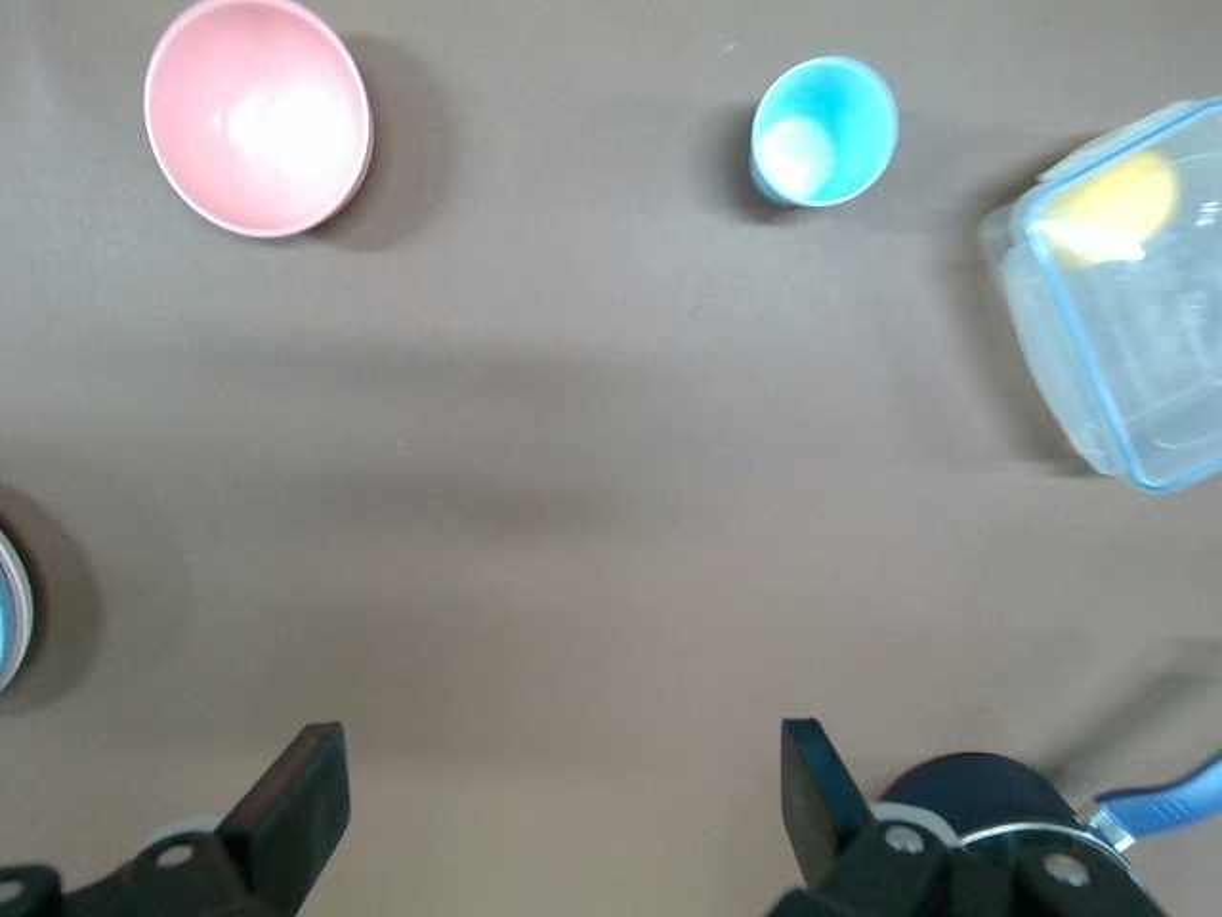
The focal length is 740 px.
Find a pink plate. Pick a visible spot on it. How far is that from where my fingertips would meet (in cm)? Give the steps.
Where the fingertips would meet: at (567, 730), depth ≈ 16.4 cm
Pink plate: at (256, 106), depth ≈ 47.6 cm
Ahead = object depth − fingertip depth = 47.6 − 16.4 = 31.2 cm
Right of the fingertips ≈ -22.3 cm
Down from the fingertips ≈ -29.1 cm
Distance = √(ahead² + right² + down²) = √(31.2² + (-22.3)² + (-29.1)²) = 48.1 cm
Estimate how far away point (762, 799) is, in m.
0.58
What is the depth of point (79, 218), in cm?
50.7
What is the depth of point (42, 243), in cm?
51.1
